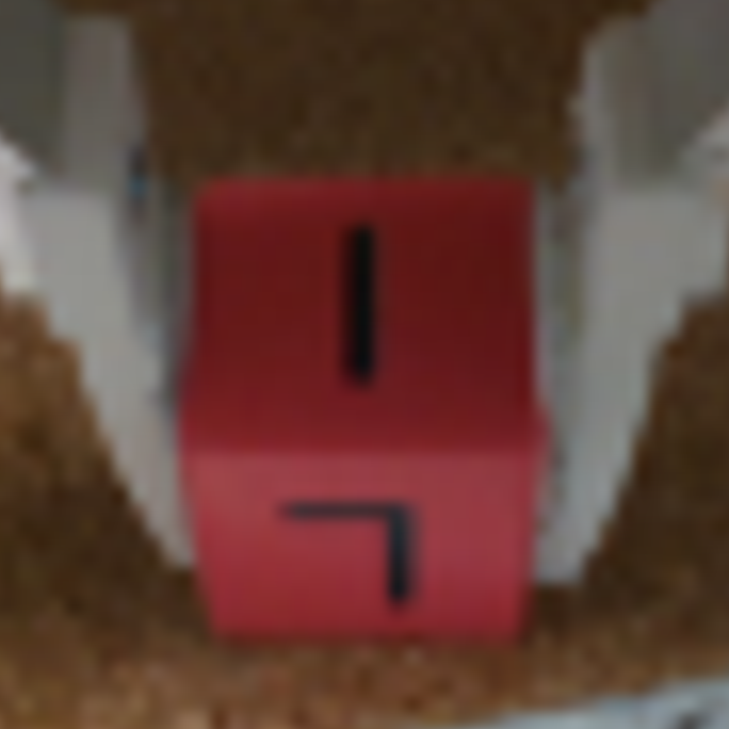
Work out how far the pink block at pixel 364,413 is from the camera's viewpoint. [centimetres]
17.3
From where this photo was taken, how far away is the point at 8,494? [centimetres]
19.9
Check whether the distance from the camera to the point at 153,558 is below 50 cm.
Yes.
